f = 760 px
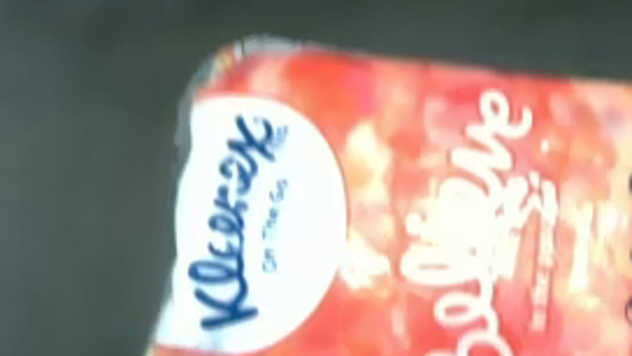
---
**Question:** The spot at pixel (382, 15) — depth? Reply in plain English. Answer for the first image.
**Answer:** Somewhere near 140 millimeters.

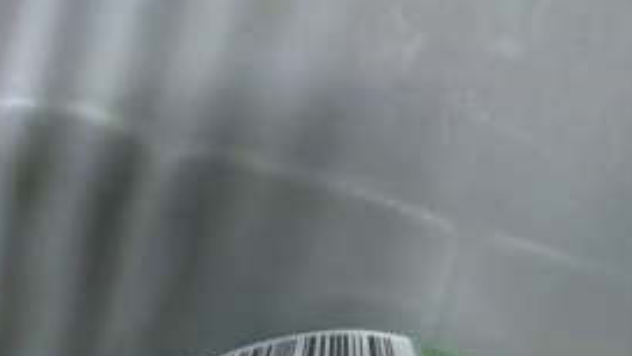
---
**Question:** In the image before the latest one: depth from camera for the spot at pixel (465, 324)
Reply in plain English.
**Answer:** 99 millimeters.

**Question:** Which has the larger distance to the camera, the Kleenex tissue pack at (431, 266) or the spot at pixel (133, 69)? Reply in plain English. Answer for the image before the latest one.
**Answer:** The spot at pixel (133, 69) is farther.

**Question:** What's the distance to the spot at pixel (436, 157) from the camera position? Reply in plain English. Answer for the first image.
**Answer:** Looks like 103 millimeters.

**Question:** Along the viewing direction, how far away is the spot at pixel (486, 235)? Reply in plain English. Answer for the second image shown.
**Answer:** The camera is 97 millimeters from the spot at pixel (486, 235).

